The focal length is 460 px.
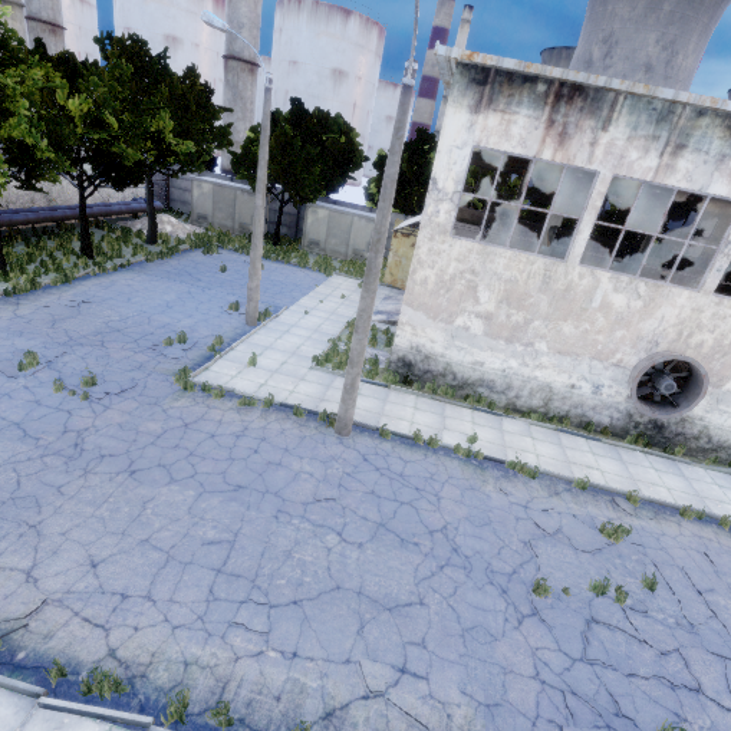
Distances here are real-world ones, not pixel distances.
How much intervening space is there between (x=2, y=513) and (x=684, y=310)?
18332 millimetres

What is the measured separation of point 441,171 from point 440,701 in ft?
44.1

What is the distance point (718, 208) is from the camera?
26314 millimetres

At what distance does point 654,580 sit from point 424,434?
6758mm

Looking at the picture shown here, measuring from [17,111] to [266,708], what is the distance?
21.0m

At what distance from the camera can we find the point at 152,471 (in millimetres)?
10308

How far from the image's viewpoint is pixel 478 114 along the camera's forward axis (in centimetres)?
1364

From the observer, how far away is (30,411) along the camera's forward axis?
11538mm

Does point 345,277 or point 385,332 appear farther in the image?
point 345,277

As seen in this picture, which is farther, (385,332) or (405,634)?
(385,332)

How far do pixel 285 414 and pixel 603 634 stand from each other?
942 cm

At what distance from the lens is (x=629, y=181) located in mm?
29290

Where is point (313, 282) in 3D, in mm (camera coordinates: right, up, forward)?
(-3104, 4924, 28055)

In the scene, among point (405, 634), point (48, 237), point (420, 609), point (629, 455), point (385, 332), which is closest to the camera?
point (405, 634)

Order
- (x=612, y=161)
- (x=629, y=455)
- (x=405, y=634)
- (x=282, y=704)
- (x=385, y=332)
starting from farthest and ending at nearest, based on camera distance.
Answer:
(x=385, y=332) → (x=629, y=455) → (x=612, y=161) → (x=405, y=634) → (x=282, y=704)

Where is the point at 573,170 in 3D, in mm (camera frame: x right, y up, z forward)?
(7040, 6550, 15949)

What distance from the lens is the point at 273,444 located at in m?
12.1

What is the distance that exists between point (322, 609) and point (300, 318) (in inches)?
609

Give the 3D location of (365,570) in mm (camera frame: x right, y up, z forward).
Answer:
(-1, -4051, 8779)

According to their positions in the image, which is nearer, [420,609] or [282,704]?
[282,704]

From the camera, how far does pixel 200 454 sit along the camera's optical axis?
11.2 m

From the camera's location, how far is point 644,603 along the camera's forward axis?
9.25m

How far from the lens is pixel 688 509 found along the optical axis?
1241cm
